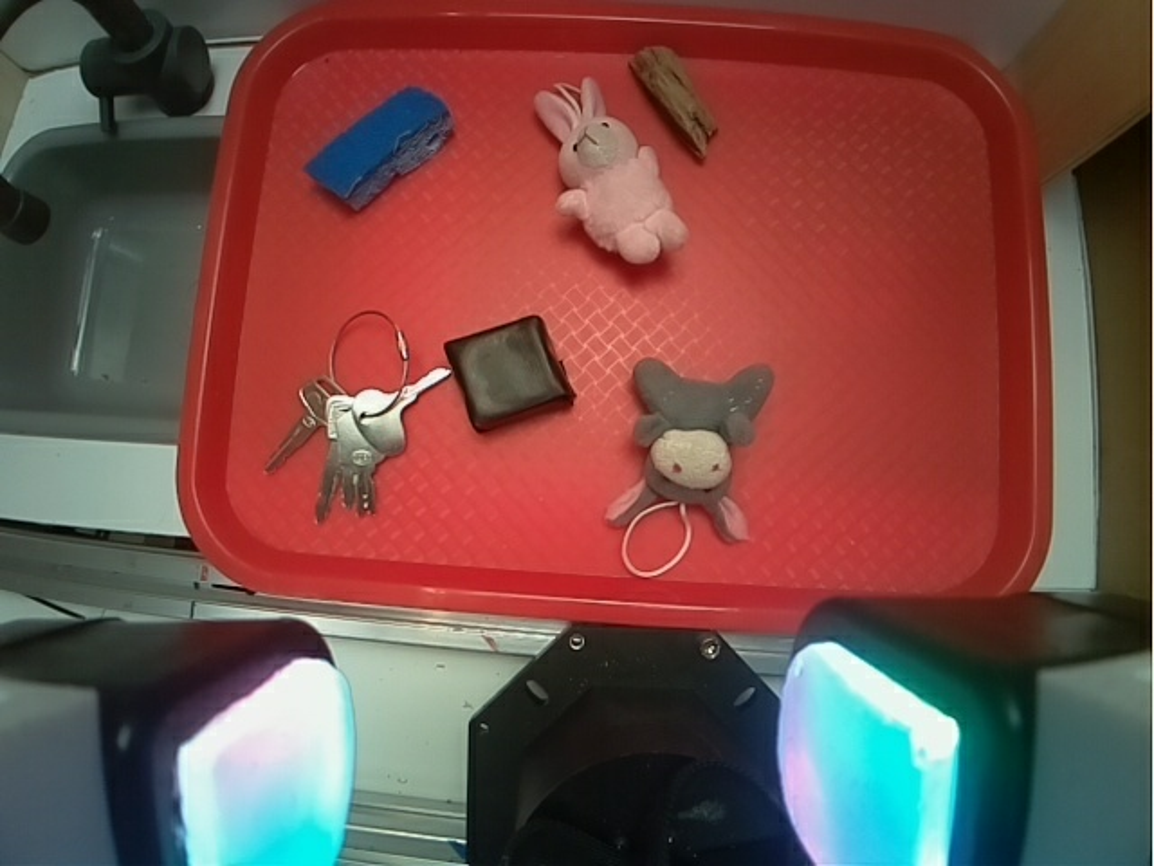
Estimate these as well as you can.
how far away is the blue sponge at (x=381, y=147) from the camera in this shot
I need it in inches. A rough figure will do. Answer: 12 inches
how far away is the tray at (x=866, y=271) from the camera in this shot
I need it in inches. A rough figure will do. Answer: 12 inches
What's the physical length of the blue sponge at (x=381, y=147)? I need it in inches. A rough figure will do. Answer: 3 inches
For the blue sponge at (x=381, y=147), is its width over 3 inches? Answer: No
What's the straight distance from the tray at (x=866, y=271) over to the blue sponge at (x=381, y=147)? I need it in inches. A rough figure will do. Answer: 10 inches
